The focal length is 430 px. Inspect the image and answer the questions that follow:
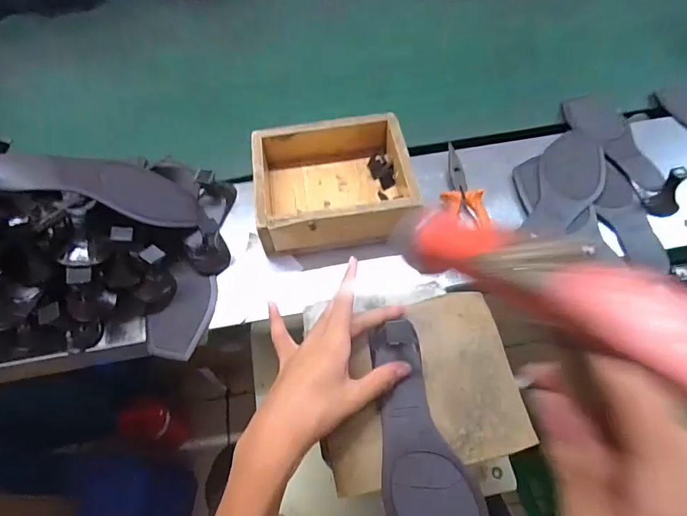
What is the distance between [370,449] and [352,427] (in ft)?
0.077

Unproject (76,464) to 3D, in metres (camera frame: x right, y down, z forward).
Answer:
(-0.487, 0.376, 0.783)

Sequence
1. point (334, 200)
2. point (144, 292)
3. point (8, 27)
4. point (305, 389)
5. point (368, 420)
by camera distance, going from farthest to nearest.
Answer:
1. point (8, 27)
2. point (334, 200)
3. point (144, 292)
4. point (368, 420)
5. point (305, 389)

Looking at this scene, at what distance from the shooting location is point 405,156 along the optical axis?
0.492 m

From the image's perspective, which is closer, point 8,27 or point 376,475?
point 376,475

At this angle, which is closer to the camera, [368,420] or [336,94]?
[368,420]

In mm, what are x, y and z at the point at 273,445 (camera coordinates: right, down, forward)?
(-51, 137, 314)

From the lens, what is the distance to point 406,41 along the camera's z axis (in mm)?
792

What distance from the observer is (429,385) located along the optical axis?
0.391 m

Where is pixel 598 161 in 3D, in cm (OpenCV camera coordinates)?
(32.3, -12.2, 54.3)

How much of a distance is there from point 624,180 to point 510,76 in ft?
1.062

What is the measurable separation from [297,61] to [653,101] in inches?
22.63

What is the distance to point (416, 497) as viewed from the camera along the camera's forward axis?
0.351 meters

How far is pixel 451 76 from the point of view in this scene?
790 mm

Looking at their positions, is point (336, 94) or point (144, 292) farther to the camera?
point (336, 94)

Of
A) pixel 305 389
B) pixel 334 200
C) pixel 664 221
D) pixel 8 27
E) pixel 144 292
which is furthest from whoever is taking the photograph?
pixel 8 27

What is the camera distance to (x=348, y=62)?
78.8 centimetres

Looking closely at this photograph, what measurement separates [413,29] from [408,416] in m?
0.699

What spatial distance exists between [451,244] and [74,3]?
0.823m

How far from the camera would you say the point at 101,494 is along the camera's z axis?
0.795m

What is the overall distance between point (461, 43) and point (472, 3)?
80mm

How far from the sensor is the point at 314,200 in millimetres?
524

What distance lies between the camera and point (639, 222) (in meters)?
0.500
